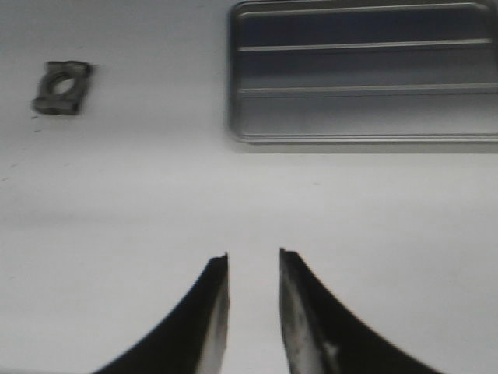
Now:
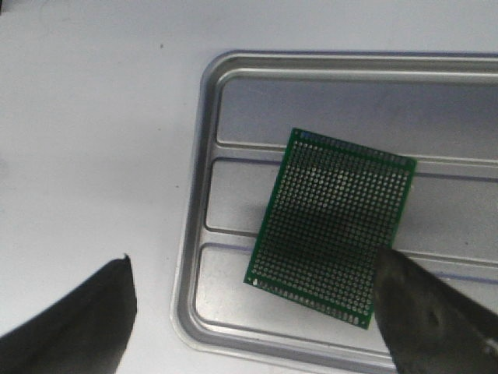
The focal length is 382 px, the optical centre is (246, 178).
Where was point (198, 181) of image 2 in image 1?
[231, 67]
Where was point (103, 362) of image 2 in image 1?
on the gripper
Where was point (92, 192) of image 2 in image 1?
[164, 83]
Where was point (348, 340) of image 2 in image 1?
[326, 131]
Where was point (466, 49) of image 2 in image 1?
out of view
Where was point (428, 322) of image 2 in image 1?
on the gripper
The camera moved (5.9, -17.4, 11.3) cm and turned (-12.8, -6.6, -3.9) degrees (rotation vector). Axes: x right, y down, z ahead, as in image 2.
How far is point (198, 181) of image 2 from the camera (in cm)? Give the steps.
Match in image 1: (231, 67)
Lens distortion: small
Corrected for the turn = (231, 67) rotated by (12.8, 6.6, 3.9) degrees = (287, -34)
Disparity in y = -34 - 181 = -215 px
Pixels from centre = -34 - 178 = -212 px
Depth = (focal length · move down - pixels from centre · move ahead) / disparity = (382 · (-17.4) - (-212) · 11.3) / (-215) = (-6646.8 - (-2395.6)) / (-215) = -4251.2 / (-215) = 19.8 cm
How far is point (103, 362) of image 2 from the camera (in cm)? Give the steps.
Match in image 1: it moves with the camera, so can't triangulate
Depth ≈ 9.4 cm
